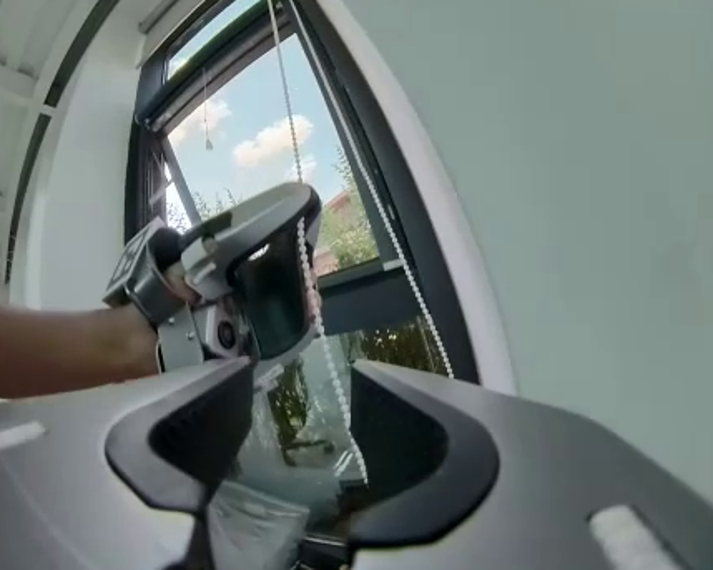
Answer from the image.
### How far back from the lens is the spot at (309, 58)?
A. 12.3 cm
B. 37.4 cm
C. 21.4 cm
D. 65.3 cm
B. 37.4 cm

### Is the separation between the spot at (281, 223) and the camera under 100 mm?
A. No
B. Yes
A. No

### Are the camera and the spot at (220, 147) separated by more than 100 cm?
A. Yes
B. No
B. No

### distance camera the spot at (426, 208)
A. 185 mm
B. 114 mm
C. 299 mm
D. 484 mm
C. 299 mm

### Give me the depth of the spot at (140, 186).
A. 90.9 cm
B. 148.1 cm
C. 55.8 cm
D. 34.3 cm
C. 55.8 cm

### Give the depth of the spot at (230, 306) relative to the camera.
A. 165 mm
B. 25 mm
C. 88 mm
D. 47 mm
A. 165 mm

